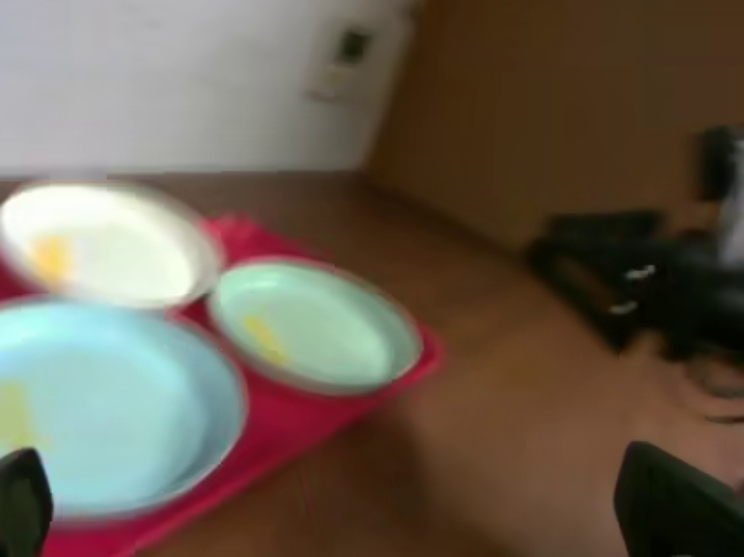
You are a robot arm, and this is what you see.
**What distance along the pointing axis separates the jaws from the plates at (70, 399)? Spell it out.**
twenty-one centimetres

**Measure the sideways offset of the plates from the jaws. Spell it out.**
left sixteen centimetres

